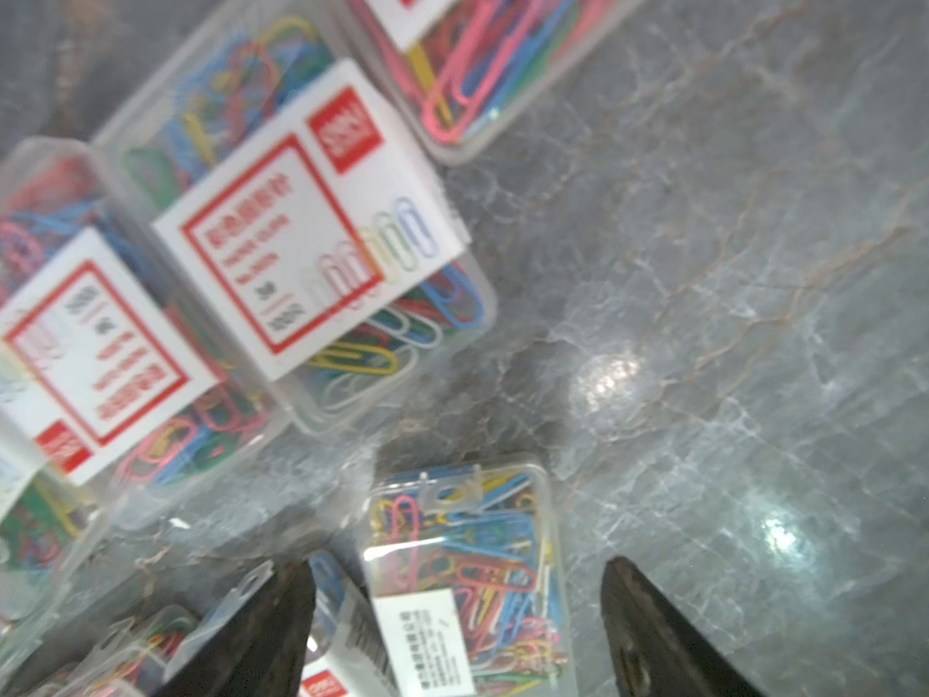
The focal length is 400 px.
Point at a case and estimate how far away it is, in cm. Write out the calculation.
Location: (463, 538)
Endpoints: (373, 604), (564, 578)
Size in the image = √((564 - 373)² + (604 - 578)²) = 193 px
Real size ≈ 5.1 cm
Distance from the camera = focal length · real size / size in the image = 400 · 5.1 / 193 = 10.6 cm
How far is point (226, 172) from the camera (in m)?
0.071
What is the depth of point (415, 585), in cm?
10.1
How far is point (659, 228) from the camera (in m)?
0.096
